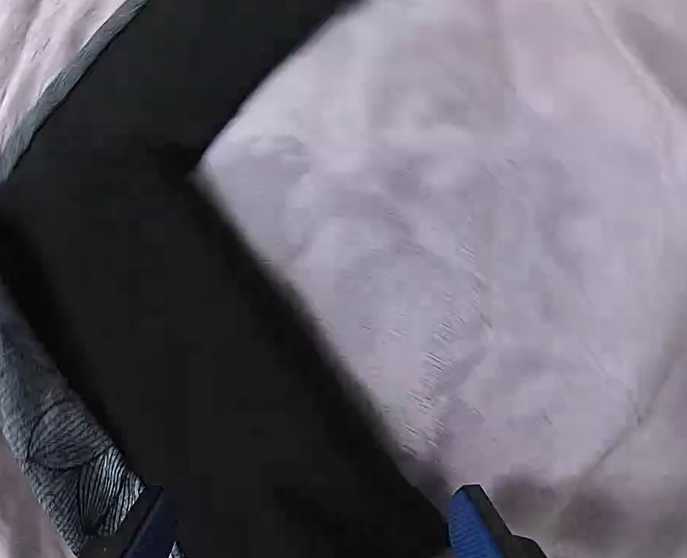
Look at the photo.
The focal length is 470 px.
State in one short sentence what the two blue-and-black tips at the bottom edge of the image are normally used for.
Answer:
They are gripper fingers, used for grasping and holding objects.
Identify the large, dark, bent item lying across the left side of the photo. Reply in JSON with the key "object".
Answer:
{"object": "black pants"}
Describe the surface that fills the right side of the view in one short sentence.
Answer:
It is a soft, wrinkled, pale pinkish-grey fabric, like a blanket or bedding.
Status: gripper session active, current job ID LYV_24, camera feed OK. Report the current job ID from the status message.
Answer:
LYV_24
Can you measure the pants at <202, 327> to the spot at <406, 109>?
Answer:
9.5 cm
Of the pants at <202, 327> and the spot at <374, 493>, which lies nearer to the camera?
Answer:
the spot at <374, 493>
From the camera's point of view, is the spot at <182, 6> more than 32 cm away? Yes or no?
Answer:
no
